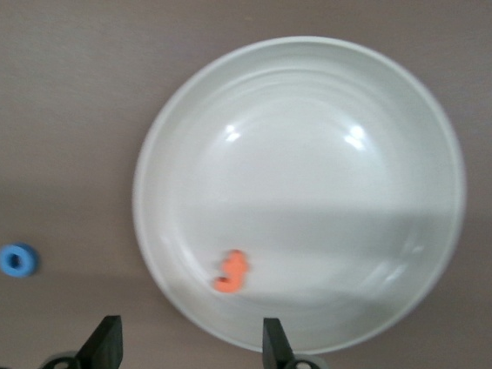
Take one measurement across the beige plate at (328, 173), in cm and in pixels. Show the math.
True span ≈ 20.1 cm
Edge pixels: (133, 186), (465, 203)
Span in pixels = √((465 − 133)² + (203 − 186)²) = 332 px
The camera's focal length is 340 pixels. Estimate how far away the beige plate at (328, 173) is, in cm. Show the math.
Distance from the camera = focal length × true span / span in pixels = 340 × 20.1 / 332 = 20.6 cm
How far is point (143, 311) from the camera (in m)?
0.253
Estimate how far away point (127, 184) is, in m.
0.236
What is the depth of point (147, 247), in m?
0.218
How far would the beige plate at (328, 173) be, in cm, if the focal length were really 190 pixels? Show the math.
Distance from the camera = focal length × true span / span in pixels = 190 × 20.1 / 332 = 11.5 cm
